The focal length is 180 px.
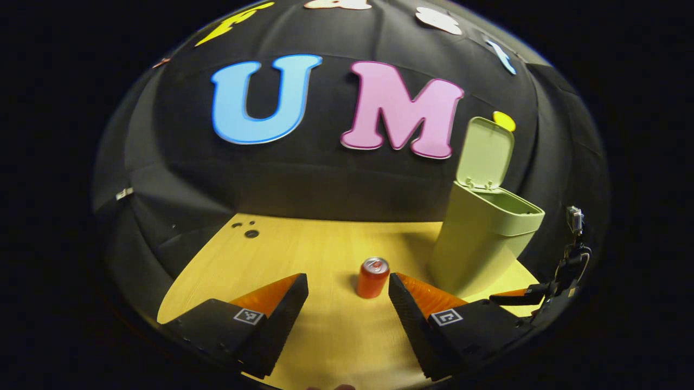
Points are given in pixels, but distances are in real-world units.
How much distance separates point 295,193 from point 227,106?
0.407m

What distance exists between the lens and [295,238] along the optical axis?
538 millimetres

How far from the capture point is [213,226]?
55.4 cm

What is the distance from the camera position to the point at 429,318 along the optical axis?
6.9 centimetres

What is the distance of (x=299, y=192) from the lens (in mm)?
567

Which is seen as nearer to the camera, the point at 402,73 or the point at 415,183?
the point at 402,73

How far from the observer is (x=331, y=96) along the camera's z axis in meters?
0.395

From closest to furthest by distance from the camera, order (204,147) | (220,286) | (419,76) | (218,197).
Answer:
(220,286)
(419,76)
(204,147)
(218,197)

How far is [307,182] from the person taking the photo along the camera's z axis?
54.5cm

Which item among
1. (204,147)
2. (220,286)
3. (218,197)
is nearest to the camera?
(220,286)

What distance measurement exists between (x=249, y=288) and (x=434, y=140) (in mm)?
681

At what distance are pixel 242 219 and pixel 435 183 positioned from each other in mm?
741

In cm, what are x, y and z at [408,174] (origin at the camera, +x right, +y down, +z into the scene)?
(19.6, -9.5, 52.8)

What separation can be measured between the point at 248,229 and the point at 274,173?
0.254 metres

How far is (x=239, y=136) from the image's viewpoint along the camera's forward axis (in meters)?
0.408

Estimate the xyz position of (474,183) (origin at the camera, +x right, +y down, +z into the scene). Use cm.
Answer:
(31.6, -4.6, 34.8)

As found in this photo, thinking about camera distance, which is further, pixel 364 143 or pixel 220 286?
pixel 364 143

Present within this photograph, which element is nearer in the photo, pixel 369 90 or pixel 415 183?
pixel 369 90

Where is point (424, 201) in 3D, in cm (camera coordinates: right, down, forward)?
(27.6, 0.5, 58.0)

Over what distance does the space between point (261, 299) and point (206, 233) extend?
68.3cm

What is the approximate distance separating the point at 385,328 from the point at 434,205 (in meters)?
0.499

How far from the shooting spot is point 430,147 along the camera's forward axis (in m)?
0.467

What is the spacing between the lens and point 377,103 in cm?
40.8
